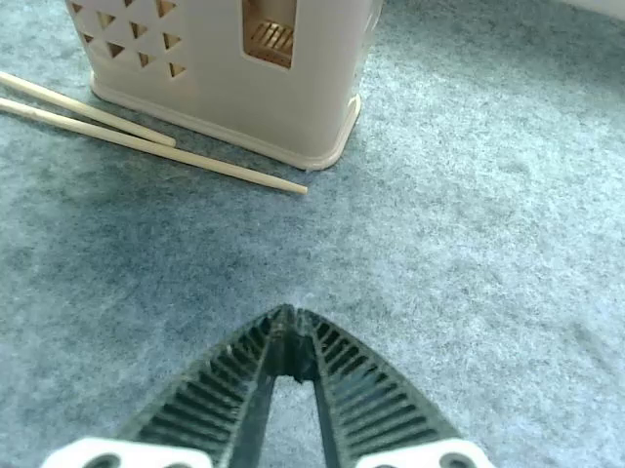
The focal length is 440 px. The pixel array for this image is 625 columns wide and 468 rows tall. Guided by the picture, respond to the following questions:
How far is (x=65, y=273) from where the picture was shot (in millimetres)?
183

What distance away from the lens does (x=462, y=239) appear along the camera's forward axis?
223 millimetres

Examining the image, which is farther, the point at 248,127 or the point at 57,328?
the point at 248,127

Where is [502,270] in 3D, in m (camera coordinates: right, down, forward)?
(0.088, 0.018, 0.217)

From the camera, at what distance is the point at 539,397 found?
0.609 feet

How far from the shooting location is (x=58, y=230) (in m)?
0.192

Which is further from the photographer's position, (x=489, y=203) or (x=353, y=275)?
(x=489, y=203)

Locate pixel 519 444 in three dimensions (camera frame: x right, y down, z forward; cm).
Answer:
(7.7, 8.3, 17.4)

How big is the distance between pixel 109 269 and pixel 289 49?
12.0 cm

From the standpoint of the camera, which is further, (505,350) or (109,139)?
(109,139)

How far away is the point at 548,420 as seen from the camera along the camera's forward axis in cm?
18.1

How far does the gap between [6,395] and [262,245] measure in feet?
0.361

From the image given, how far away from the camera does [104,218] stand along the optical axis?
0.198m

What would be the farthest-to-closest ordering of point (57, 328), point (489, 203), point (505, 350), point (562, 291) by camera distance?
point (489, 203), point (562, 291), point (505, 350), point (57, 328)

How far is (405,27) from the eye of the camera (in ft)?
1.045

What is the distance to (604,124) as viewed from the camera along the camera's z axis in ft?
0.964

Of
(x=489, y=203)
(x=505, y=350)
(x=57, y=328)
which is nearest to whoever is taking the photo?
(x=57, y=328)

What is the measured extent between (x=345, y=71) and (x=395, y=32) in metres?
0.150

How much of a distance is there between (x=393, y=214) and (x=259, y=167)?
0.074 metres

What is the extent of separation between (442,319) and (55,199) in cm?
18.3

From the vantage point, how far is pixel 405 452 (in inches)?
2.96

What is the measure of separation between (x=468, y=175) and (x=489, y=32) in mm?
151

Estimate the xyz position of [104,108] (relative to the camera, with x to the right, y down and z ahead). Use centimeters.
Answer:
(-11.6, -6.7, 23.5)
